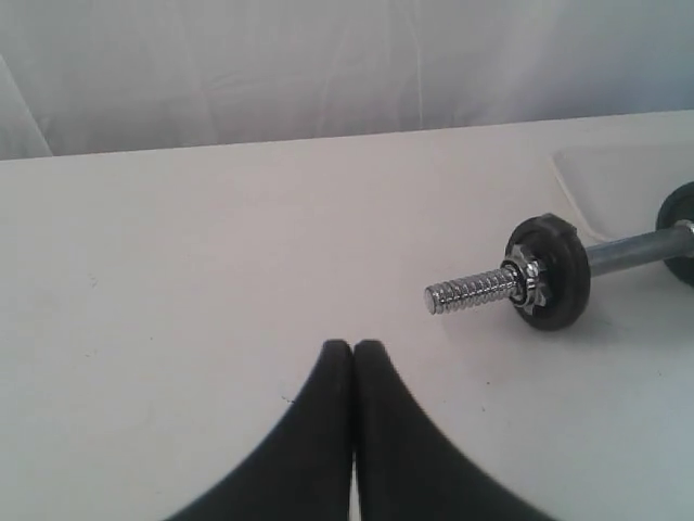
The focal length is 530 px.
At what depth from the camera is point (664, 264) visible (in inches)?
20.06

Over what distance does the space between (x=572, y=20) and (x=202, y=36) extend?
506 mm

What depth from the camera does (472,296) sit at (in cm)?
41.6

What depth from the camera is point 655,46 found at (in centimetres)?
76.7

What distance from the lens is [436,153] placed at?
727 millimetres

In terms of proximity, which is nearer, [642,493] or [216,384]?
[642,493]

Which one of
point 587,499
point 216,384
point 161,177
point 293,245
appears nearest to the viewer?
point 587,499

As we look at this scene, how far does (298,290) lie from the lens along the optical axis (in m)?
0.51

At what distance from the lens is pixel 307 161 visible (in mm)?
733

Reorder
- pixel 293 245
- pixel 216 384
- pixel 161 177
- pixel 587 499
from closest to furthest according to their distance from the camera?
pixel 587 499, pixel 216 384, pixel 293 245, pixel 161 177

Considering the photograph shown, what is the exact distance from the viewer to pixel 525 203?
0.61 metres

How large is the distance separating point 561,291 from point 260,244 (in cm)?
30.6

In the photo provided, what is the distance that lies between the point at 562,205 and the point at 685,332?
8.00 inches

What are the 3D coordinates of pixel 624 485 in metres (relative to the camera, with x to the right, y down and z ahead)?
(0.172, 0.153, 0.332)

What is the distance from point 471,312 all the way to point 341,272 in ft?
0.43

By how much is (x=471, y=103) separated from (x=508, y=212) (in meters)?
0.28

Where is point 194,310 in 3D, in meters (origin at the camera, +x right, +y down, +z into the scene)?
(-0.137, 0.068, 0.489)

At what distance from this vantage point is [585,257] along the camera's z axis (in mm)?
397

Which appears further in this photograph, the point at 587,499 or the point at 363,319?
the point at 363,319

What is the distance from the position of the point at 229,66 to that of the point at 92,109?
0.21 meters

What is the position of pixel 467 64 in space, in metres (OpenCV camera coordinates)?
(0.178, -0.249, 0.777)

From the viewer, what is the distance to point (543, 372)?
1.343 feet

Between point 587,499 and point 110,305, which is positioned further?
point 110,305
